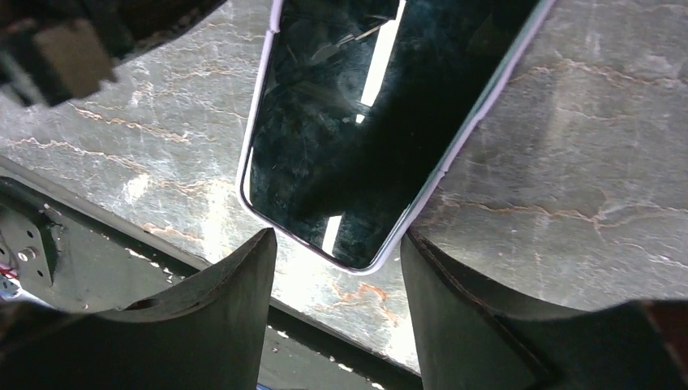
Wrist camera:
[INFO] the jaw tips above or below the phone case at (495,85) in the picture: Below
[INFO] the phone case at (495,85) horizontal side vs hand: Right
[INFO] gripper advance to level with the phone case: 1.9 centimetres
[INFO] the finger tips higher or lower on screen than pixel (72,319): Higher
